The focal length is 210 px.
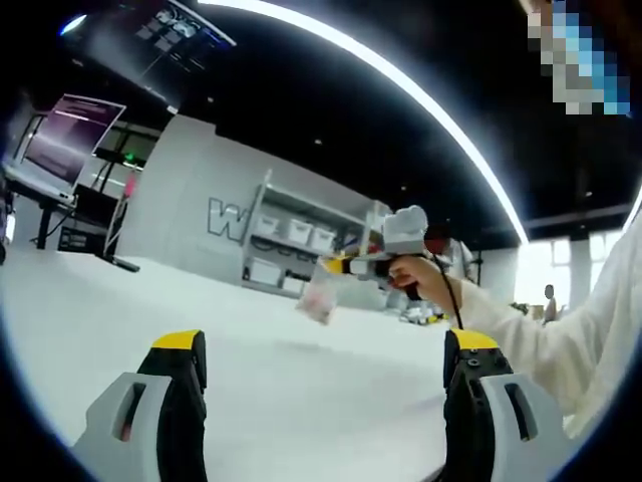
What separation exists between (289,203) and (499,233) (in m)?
4.752

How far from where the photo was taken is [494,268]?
13.395ft

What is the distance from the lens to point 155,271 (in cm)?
61.0

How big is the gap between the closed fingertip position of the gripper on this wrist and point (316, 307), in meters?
0.253

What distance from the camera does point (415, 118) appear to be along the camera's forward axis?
6.891ft

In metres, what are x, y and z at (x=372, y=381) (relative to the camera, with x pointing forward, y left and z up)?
(0.260, -0.072, -0.208)

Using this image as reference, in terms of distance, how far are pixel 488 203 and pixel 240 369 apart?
4.362m

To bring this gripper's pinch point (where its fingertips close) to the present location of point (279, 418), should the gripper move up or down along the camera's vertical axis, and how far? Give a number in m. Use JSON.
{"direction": "down", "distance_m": 0.106}

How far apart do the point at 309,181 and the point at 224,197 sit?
4.660 feet

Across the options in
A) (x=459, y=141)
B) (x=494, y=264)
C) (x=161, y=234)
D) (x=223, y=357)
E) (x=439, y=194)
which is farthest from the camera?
(x=494, y=264)

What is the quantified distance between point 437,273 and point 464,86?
2.411m

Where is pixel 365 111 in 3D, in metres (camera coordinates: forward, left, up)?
(2.213, -0.503, 1.565)

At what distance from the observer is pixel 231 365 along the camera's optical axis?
21.3cm

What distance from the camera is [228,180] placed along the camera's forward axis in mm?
2734

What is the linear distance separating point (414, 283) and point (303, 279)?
2948 millimetres

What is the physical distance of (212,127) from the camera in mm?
2532

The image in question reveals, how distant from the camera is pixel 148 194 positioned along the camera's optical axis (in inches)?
78.91

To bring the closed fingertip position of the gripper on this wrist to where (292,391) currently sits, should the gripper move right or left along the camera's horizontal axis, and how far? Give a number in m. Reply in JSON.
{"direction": "left", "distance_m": 0.033}

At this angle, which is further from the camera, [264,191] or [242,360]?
[264,191]

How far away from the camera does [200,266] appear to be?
2192 mm

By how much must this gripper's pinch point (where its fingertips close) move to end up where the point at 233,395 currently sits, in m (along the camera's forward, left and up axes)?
(0.026, 0.085, -0.097)

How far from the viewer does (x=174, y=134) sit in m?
2.191

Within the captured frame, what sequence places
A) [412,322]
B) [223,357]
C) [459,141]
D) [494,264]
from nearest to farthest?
[223,357]
[412,322]
[459,141]
[494,264]

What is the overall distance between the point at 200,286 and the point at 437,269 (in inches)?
30.23

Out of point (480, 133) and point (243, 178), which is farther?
point (243, 178)

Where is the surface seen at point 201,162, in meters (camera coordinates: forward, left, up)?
(2.490, 1.738, 1.108)

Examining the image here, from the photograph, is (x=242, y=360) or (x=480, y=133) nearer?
(x=242, y=360)
